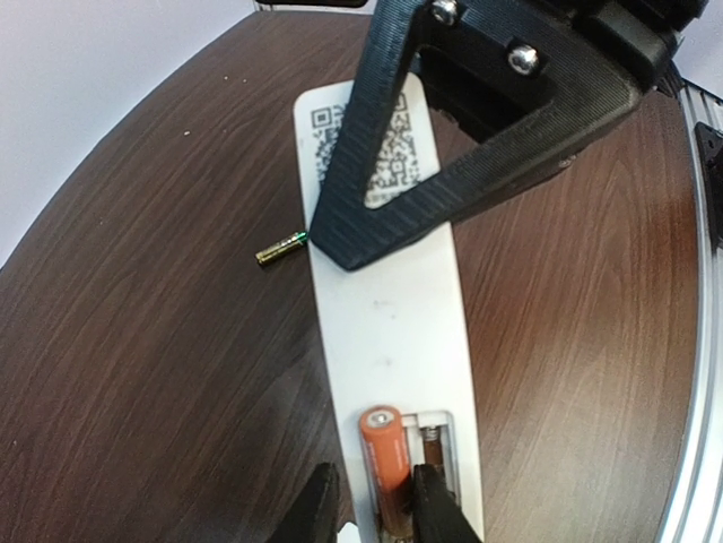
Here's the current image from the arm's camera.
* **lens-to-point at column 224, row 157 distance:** 13.8 inches
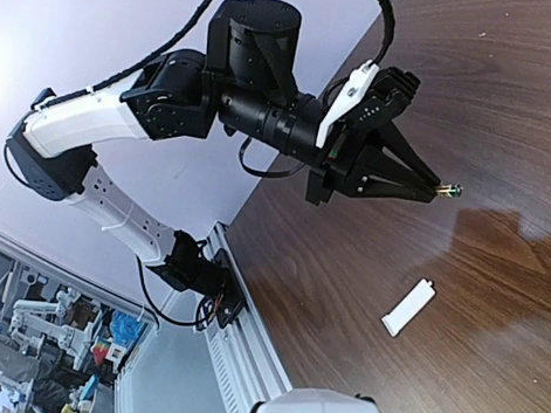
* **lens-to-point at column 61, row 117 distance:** 14.9 inches
